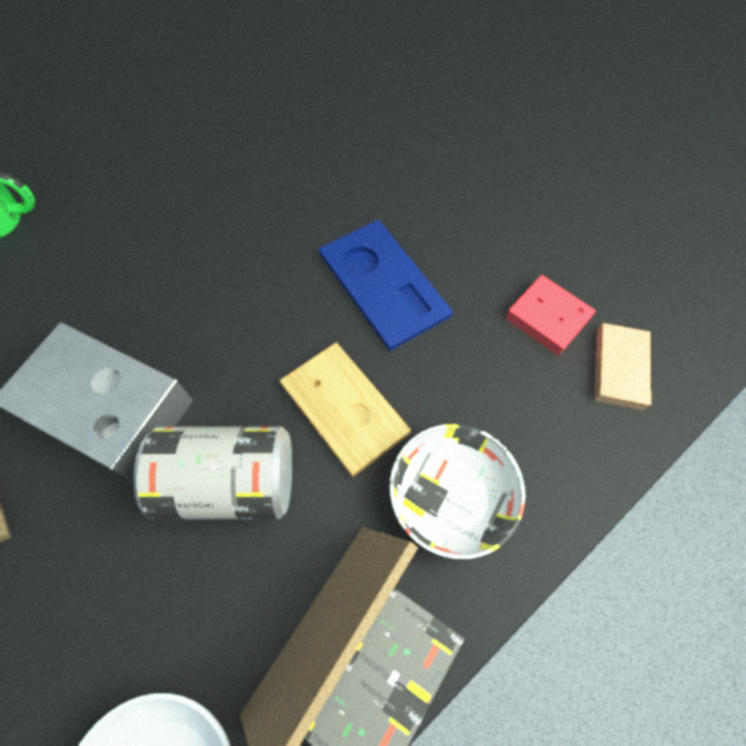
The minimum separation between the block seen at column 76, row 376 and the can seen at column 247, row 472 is 1 cm.
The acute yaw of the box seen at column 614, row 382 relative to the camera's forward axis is 12°.
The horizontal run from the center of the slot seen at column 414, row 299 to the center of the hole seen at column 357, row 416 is 14 cm.
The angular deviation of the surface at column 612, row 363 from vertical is 90°.
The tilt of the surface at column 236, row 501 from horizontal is 51°.
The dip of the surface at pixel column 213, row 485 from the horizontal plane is 30°.
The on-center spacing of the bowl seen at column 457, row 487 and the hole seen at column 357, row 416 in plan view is 11 cm.
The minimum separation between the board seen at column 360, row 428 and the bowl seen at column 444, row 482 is 2 cm.
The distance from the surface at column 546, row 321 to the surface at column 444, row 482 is 19 cm.
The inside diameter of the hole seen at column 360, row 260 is 4 cm.
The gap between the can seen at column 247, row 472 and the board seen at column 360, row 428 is 3 cm.
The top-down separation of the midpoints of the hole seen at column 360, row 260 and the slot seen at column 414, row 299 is 7 cm.
